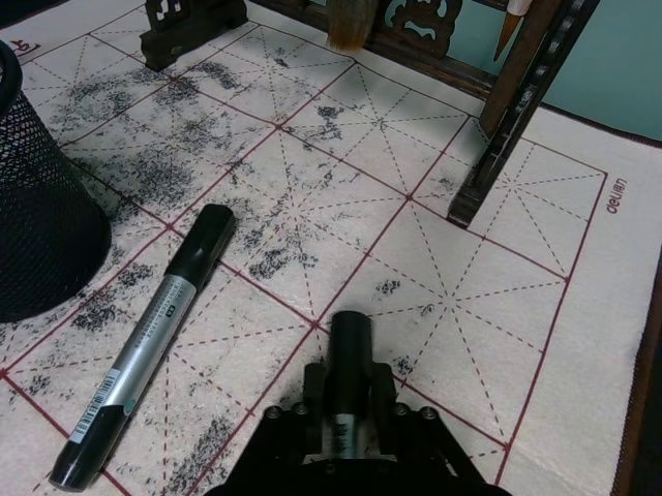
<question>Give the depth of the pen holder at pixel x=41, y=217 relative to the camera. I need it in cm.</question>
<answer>16.7 centimetres.</answer>
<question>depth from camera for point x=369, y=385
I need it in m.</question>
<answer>0.159 metres.</answer>
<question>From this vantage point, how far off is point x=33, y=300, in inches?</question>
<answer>7.3 inches.</answer>
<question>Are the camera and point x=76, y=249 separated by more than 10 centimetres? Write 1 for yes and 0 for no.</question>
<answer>1</answer>
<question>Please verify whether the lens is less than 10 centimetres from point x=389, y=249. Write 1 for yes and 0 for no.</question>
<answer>0</answer>
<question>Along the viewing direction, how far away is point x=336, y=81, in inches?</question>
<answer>12.0 inches.</answer>
